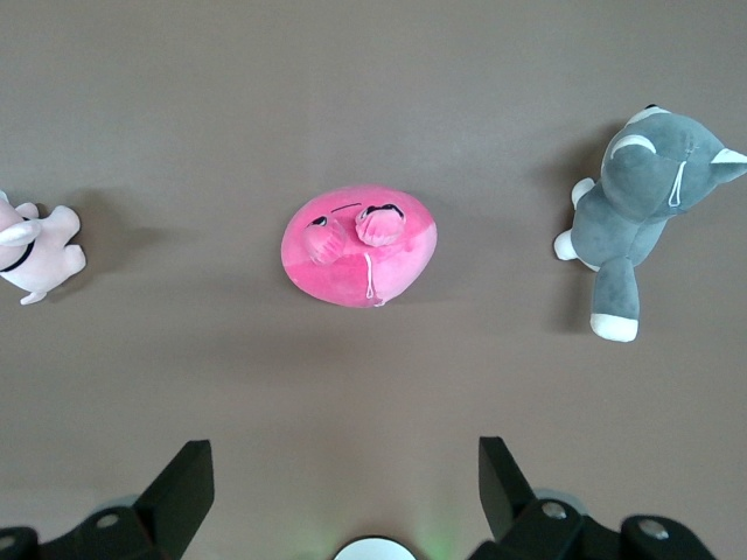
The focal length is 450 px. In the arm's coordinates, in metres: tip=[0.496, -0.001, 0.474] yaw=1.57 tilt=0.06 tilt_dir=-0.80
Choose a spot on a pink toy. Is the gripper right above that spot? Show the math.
Pink toy: pixel (358, 244)
Going straight down, the gripper lands at: (377, 284)
Offset right in the picture ≈ -0.019 m
Offset up in the picture ≈ 0.048 m
Picture right, in the arm's axes = (cos(yaw), sin(yaw)) = (cos(1.57), sin(1.57)) = (0.001, 1.000)
Picture up, in the arm's axes = (-sin(yaw), cos(yaw)) = (-1.000, 0.001)
Move = offset right * picture right + offset up * picture up = -0.019 * (0.001, 1.000) + 0.048 * (-1.000, 0.001) = (-0.048, -0.019) m
Target = tip + move = (0.496, -0.001) + (-0.048, -0.019) = (0.448, -0.020) m
Length of the move = sqrt((-0.048)^2 + (-0.019)^2) = 0.052 m
Lined up (within 0.02 m)? 0.052 >= 0.02, so no
